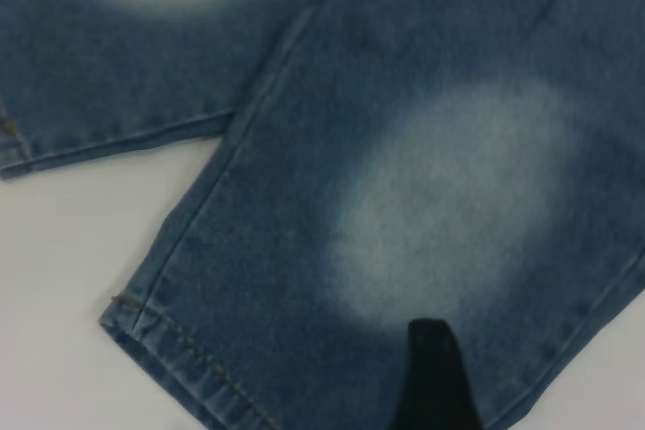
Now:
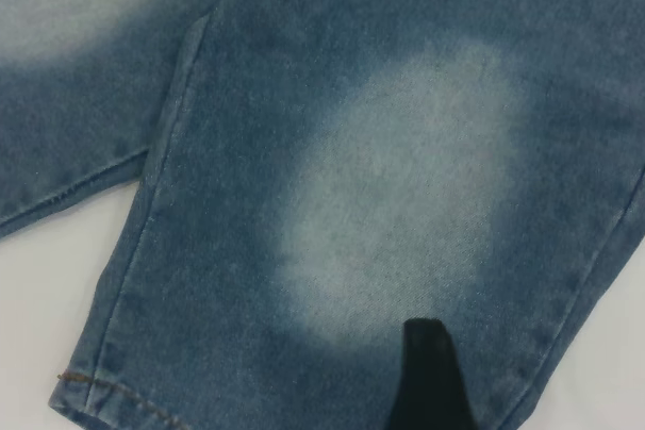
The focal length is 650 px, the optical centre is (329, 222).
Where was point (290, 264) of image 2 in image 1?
[341, 241]
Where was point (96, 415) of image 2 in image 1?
[140, 340]
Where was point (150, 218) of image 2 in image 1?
[225, 174]
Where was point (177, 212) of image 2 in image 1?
[251, 173]
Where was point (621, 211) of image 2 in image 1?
[635, 257]
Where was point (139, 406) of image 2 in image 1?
[179, 339]
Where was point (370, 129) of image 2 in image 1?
[435, 138]
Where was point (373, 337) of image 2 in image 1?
[400, 322]
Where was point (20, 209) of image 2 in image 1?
[108, 139]
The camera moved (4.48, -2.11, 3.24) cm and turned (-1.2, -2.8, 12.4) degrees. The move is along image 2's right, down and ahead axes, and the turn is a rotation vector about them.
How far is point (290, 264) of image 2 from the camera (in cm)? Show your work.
Same point in image 1: (341, 241)
Lens distortion: small
Corrected for the turn = (341, 241) rotated by (1.2, 2.8, -12.4) degrees = (375, 221)
Disparity in x = 375 - 290 = 85 px
Pixels from centre = 375 - 329 = 46 px
Depth = (focal length * move right - pixels from centre * move ahead) / disparity = (650 * 4.48 - 46 * 3.24) / 85 = (2912 - 149.04) / 85 = 2762.96 / 85 = 32.5 cm
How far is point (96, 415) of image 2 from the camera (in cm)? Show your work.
Same point in image 1: (140, 340)
Lens distortion: small
Corrected for the turn = (140, 340) rotated by (1.2, 2.8, -12.4) degrees = (202, 359)
Disparity in x = 202 - 96 = 106 px
Pixels from centre = 202 - 329 = -127 px
Depth = (focal length * move right - pixels from centre * move ahead) / disparity = (650 * 4.48 - (-127) * 3.24) / 106 = (2912 - (-411.48)) / 106 = 3323.48 / 106 = 31.4 cm
